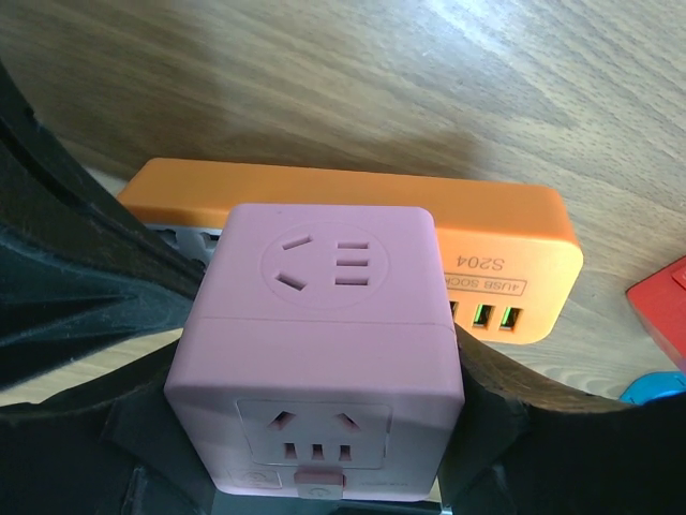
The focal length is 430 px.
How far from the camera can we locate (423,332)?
90 mm

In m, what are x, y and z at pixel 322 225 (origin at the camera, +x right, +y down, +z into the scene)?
(-0.006, -0.009, 0.114)

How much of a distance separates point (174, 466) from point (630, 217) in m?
0.226

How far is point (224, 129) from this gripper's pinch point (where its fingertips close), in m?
0.083

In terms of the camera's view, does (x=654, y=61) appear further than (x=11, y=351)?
Yes

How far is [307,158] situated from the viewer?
174 mm

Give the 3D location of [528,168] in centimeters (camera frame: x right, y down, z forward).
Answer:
(8.2, -4.1, 18.8)

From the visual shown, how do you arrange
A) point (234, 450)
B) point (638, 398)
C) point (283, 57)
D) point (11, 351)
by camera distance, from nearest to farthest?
point (234, 450)
point (11, 351)
point (283, 57)
point (638, 398)

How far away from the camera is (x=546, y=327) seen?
150mm

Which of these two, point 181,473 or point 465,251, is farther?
point 465,251

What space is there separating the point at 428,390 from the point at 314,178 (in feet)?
0.301

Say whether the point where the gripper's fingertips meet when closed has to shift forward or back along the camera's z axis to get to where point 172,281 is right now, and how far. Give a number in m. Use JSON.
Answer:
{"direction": "back", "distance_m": 0.021}

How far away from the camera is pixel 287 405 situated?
0.274 feet

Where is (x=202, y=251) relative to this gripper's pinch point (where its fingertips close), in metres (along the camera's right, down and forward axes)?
(-0.045, -0.022, 0.000)

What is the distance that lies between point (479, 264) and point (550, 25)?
0.307ft

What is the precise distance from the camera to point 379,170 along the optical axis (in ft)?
0.594

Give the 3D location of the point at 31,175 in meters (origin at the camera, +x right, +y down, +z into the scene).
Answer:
(-0.067, -0.018, 0.090)

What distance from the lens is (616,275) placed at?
0.770ft

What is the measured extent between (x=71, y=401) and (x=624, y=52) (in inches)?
8.10

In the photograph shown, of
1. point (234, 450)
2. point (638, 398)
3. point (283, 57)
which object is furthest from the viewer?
point (638, 398)

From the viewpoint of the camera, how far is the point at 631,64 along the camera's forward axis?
0.537ft

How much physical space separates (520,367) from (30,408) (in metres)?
0.089

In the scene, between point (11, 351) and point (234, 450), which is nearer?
point (234, 450)

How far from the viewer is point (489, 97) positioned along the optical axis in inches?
6.54

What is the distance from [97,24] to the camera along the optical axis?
13.8cm

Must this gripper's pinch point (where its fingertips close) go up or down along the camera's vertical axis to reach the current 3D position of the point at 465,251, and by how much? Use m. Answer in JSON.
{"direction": "up", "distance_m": 0.022}

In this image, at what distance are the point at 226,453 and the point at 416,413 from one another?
4.5 cm
